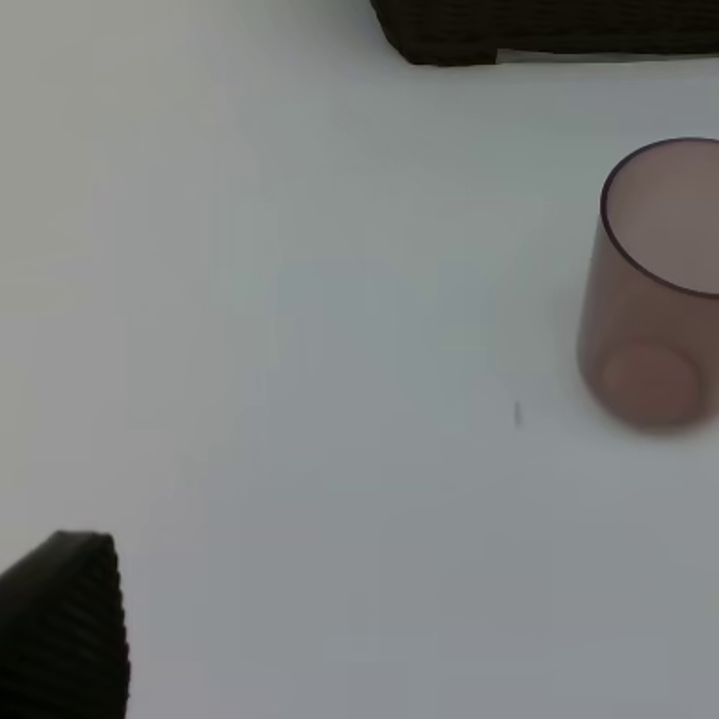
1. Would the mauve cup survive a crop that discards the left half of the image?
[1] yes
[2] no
1
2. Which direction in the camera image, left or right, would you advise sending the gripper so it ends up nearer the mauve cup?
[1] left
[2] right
2
